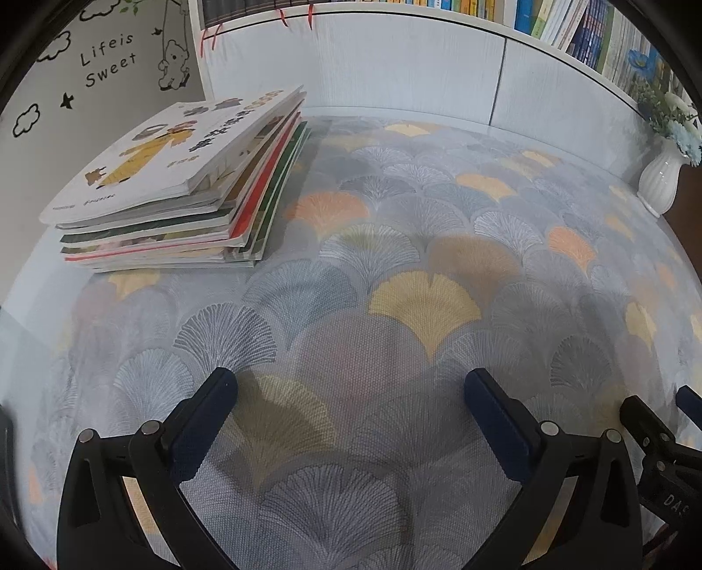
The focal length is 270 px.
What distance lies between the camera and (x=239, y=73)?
0.310 m

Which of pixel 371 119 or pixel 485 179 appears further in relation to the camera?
pixel 371 119

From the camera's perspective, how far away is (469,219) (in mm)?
170

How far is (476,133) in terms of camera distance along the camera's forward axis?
295 mm

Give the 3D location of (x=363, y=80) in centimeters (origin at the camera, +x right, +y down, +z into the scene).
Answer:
(2.3, -32.8, 32.2)

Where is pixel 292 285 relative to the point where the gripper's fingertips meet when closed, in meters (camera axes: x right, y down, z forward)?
(-0.028, -0.039, 0.006)

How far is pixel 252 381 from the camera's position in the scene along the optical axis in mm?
106

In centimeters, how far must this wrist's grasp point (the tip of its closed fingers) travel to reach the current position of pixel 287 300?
4.3

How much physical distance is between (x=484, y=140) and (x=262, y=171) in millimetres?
290

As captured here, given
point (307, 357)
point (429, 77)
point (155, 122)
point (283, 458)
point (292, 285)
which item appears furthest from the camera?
point (429, 77)

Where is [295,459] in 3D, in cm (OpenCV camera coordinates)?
(-2.0, 6.4, 8.8)

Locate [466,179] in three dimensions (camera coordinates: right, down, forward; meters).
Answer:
(0.104, -0.100, 0.206)

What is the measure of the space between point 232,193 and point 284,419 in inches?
4.19

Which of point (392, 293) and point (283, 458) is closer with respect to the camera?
point (283, 458)

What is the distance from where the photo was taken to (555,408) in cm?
9.3

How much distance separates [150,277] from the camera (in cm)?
14.1

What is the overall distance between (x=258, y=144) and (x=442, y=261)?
128mm

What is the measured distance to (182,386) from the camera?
0.338 ft

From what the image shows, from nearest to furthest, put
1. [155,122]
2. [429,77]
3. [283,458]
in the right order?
1. [283,458]
2. [155,122]
3. [429,77]

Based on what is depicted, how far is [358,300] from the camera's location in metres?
0.131

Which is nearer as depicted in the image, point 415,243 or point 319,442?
point 319,442

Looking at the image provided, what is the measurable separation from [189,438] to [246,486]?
0.035 m

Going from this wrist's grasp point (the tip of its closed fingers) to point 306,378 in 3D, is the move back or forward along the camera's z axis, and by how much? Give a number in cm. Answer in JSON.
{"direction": "back", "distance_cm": 2.2}

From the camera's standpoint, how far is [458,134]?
0.929 feet

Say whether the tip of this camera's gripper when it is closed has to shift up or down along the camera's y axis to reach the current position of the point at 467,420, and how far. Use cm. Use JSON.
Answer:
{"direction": "down", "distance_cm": 1.8}

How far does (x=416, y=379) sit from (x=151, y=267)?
172 millimetres

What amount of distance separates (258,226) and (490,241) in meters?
0.146
